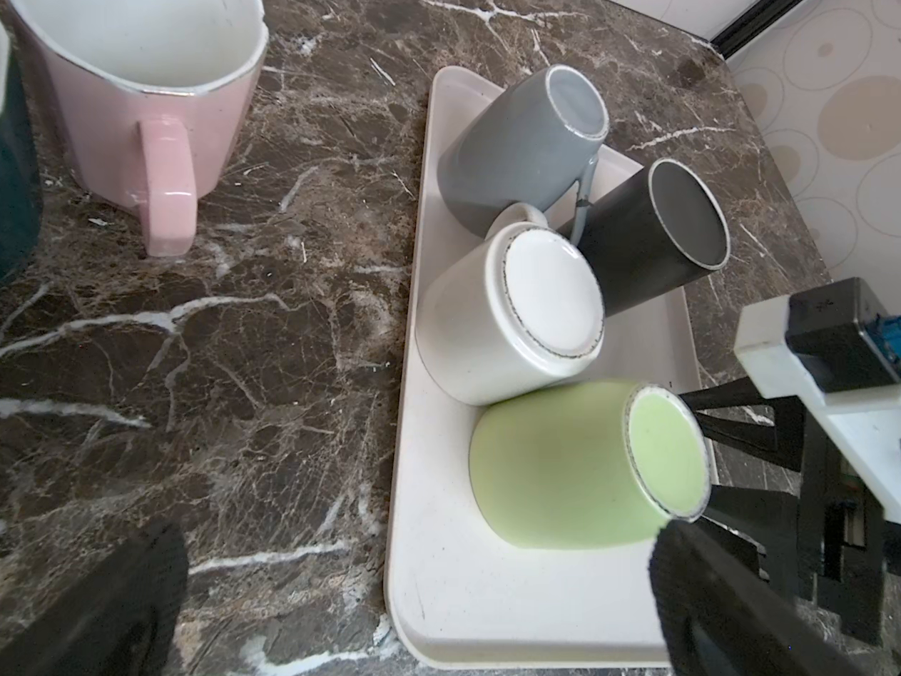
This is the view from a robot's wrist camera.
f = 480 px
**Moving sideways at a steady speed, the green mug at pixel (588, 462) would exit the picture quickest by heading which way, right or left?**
Right

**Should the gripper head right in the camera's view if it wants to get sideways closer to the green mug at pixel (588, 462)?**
Yes

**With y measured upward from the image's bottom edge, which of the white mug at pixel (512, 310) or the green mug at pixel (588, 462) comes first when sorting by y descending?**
The white mug

